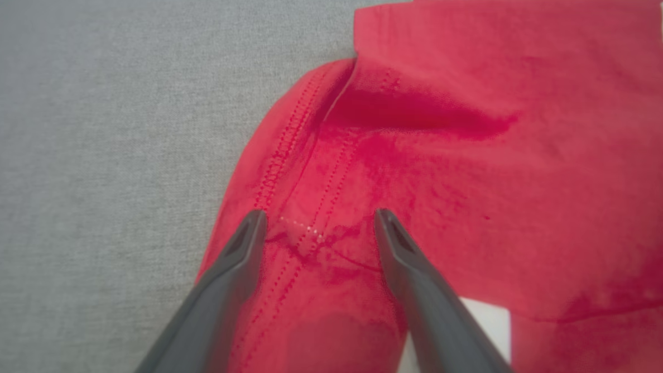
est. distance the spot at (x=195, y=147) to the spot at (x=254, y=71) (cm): 5.6
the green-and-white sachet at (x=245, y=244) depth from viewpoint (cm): Not in the image.
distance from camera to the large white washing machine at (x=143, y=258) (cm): Not in the image.
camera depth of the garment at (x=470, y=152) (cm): 11.2
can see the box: No.
